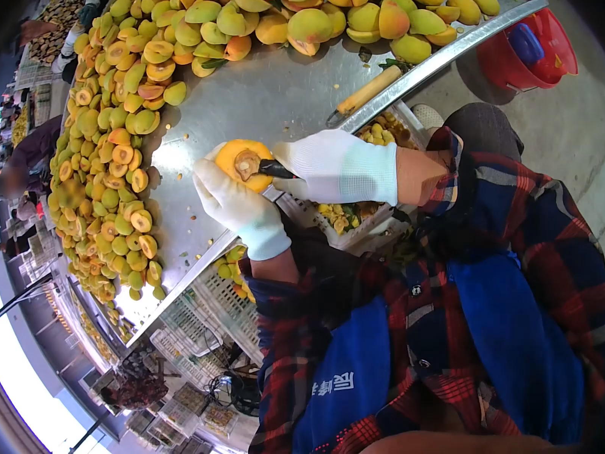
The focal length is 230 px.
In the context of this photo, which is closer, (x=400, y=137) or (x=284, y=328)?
(x=284, y=328)

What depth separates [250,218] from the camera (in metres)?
0.246

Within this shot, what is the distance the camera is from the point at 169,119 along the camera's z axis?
16.81 inches

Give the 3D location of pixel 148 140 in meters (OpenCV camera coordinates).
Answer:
(-0.393, -0.225, 0.469)

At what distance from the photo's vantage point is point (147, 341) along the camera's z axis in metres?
1.716

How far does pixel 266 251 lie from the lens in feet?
0.862

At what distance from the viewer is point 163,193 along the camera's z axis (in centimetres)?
50.6

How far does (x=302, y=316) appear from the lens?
1.017ft

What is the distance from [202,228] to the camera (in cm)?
49.4

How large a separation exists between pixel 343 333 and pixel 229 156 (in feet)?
0.811

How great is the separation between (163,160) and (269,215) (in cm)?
39.1

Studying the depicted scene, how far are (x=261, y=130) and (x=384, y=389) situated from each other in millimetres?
405

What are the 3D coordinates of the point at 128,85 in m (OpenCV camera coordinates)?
(-0.356, -0.297, 0.307)

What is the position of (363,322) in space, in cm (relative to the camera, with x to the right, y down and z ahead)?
(7.1, 10.9, 24.4)

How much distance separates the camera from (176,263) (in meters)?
0.579

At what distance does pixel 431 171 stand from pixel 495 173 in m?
0.069

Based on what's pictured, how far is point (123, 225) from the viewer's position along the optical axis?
518mm

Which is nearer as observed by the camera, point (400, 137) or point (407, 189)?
point (407, 189)

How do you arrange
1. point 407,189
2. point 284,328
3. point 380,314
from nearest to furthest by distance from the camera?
point 407,189, point 380,314, point 284,328

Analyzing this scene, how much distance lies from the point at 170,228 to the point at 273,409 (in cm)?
50.6

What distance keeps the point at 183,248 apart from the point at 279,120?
15.92 inches

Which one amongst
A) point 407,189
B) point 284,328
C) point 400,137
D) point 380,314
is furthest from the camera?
point 400,137
